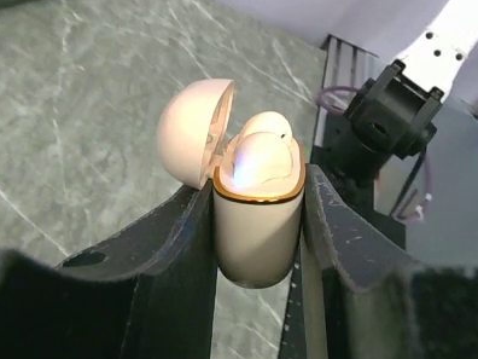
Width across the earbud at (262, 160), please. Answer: 14 mm.
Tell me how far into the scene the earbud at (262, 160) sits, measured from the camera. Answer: 111 mm.
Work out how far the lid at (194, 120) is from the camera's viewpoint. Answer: 108 mm.
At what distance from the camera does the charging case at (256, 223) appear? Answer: 107 mm.
